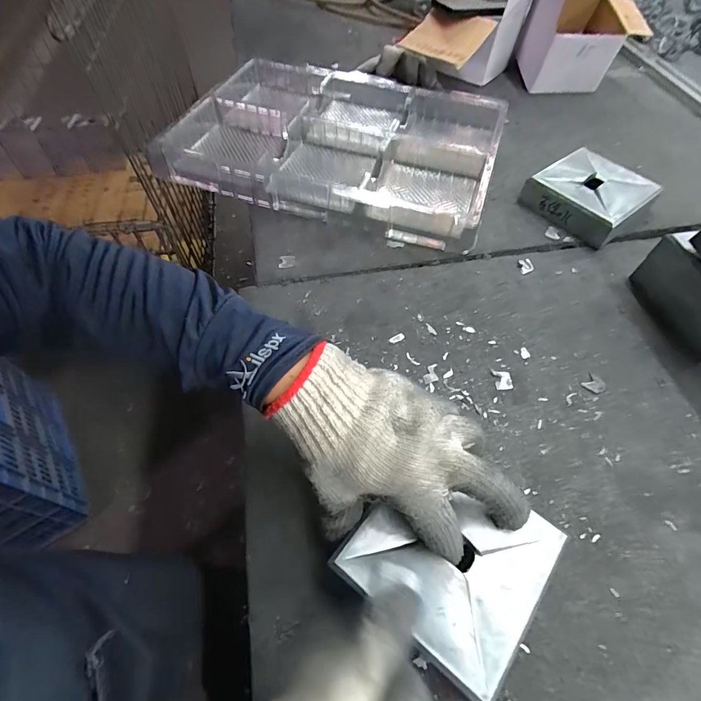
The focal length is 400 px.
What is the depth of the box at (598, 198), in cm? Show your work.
Edges: (539, 171), (634, 226)
Physical size ~ 15.1 cm
Size in the image = sqrt((634 - 539)**2 + (226 - 171)**2) = 110 px
Distance from the camera = focal length * physical size / size in the image = 400 * 15.1 / 110 = 54.9 cm
